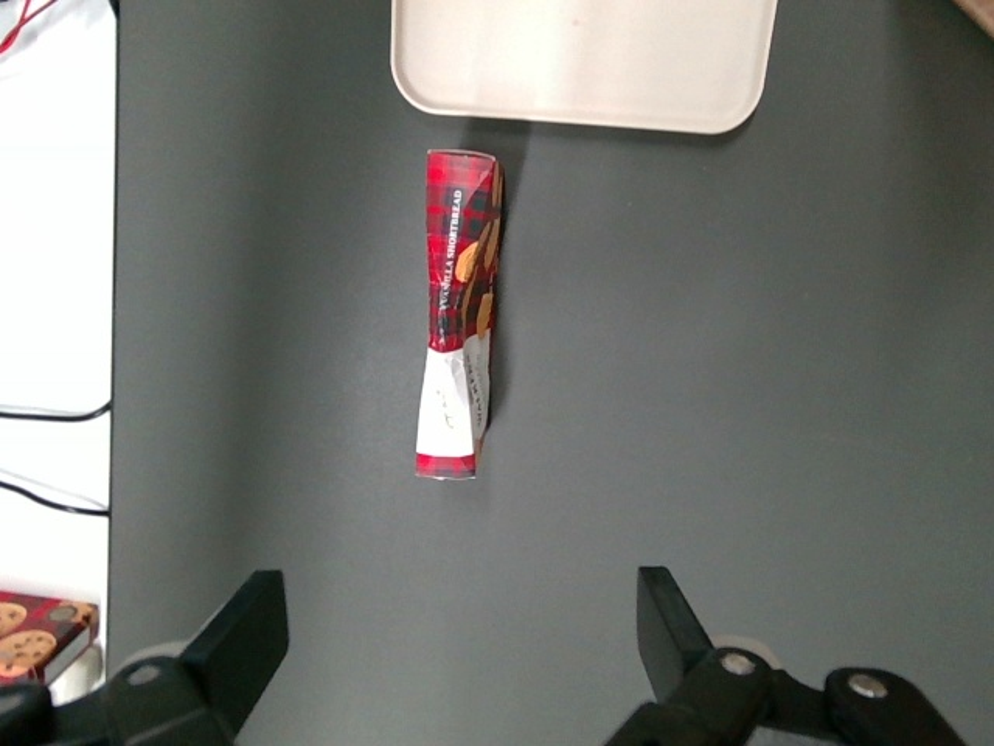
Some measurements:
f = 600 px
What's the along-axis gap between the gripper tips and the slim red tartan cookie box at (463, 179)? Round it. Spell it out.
twenty-two centimetres
